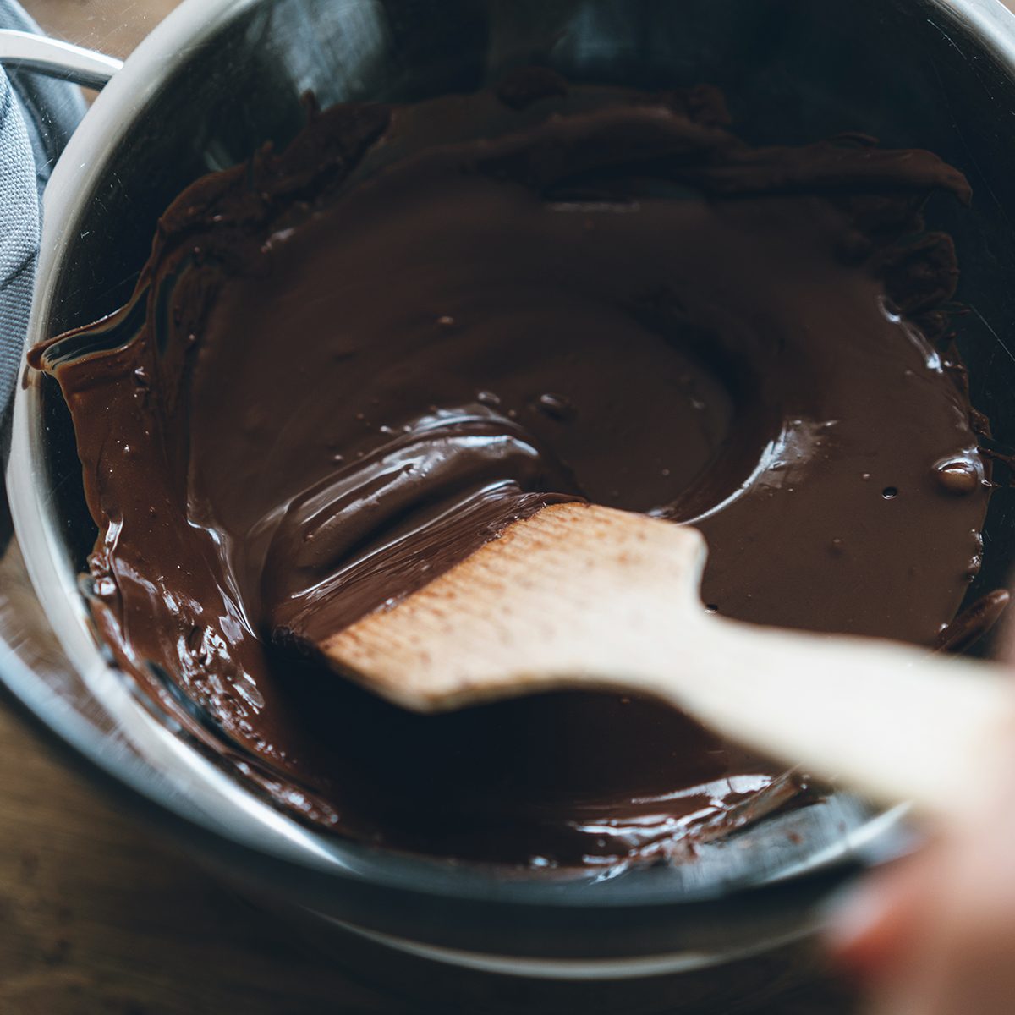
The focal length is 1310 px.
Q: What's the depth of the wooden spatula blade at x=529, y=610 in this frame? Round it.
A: It's 21cm away.
